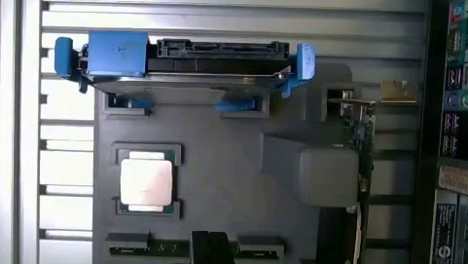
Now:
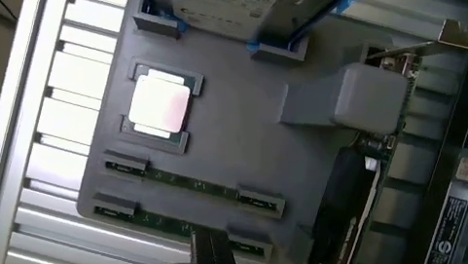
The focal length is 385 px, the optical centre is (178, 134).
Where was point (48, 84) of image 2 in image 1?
[40, 183]
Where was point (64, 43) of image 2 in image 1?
[46, 141]
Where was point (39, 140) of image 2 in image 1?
[44, 236]
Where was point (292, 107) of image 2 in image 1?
[269, 160]
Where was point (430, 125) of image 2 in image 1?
[405, 138]
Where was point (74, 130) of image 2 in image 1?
[74, 219]
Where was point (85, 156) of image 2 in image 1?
[89, 241]
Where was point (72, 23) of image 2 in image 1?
[49, 122]
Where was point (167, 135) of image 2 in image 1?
[161, 209]
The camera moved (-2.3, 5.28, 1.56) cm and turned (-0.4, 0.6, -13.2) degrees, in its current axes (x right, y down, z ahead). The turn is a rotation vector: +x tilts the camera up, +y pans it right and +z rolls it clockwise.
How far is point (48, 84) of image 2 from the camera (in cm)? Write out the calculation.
Same point in image 1: (40, 183)
Lens distortion: small
Corrected for the turn = (40, 183) rotated by (0.4, -0.6, 13.2) degrees = (28, 147)
Disparity in y = 147 − 84 = 63 px
Pixels from centre = 147 − 134 = 13 px
Depth = (focal length × move down − pixels from centre × move ahead) / disparity = (385 × 5.28 − 13 × 1.56) / 63 = (2032.8 − 20.28) / 63 = 2012.52 / 63 = 31.9 cm
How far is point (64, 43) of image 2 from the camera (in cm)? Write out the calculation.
Same point in image 1: (46, 141)
Lens distortion: small
Corrected for the turn = (46, 141) rotated by (0.4, -0.6, 13.2) degrees = (44, 107)
Disparity in y = 107 − 43 = 64 px
Pixels from centre = 107 − 134 = -27 px
Depth = (focal length × move down − pixels from centre × move ahead) / disparity = (385 × 5.28 − (-27) × 1.56) / 64 = (2032.8 − (-42.12)) / 64 = 2074.92 / 64 = 32.4 cm
